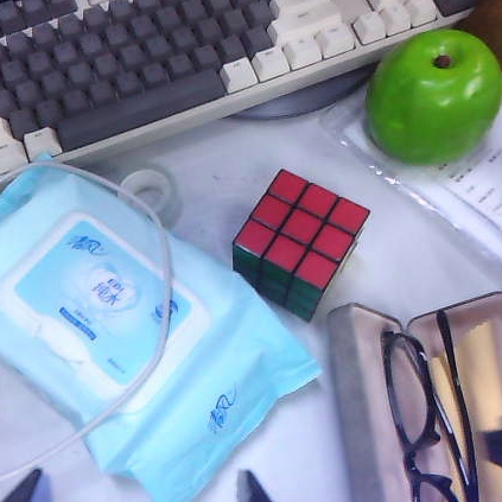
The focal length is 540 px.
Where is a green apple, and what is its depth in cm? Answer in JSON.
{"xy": [433, 96], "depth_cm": 31.2}
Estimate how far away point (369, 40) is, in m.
0.372
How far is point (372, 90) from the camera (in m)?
0.345
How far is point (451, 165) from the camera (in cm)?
36.2
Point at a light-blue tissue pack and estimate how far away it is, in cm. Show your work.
Position in the image: (101, 331)
Edges: (42, 393), (189, 245)
Apparent size = sqrt((189 - 42)^2 + (393 - 245)^2) = 209 px
Physical size ≈ 11.8 cm
Depth = focal length * physical size / apparent size = 540 * 11.8 / 209 = 30.5 cm
